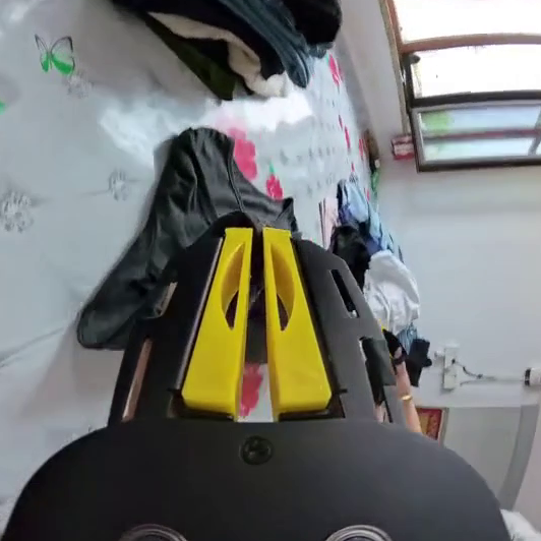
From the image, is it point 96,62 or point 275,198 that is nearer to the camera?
point 96,62

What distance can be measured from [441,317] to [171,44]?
8.309ft

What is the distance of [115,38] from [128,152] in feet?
0.528

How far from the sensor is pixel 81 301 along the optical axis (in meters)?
0.266

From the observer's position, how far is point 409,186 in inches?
96.05

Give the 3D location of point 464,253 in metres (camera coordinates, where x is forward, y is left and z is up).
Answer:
(2.120, -1.649, 0.096)

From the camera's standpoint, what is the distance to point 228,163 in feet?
1.613

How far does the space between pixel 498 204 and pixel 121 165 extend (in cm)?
277.9

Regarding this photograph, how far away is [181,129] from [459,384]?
258.9 centimetres

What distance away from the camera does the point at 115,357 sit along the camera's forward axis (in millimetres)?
301

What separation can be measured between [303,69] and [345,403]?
0.531 m

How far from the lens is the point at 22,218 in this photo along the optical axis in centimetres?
20.2

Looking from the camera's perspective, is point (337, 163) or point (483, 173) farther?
point (483, 173)

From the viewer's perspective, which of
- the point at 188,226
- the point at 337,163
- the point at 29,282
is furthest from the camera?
the point at 337,163

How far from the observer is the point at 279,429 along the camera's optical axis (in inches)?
2.19

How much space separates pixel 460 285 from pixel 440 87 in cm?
173.2

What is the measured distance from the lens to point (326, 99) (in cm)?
116.9

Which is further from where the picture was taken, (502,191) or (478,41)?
(502,191)

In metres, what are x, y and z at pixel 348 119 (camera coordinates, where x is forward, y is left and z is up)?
(1.631, -0.510, 0.956)

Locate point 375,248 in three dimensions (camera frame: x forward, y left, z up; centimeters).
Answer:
(128.9, -49.3, 9.5)

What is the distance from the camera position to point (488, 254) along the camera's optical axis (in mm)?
2005

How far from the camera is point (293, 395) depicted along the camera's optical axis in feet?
0.222

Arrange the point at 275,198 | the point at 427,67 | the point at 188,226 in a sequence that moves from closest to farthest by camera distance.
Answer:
1. the point at 188,226
2. the point at 275,198
3. the point at 427,67
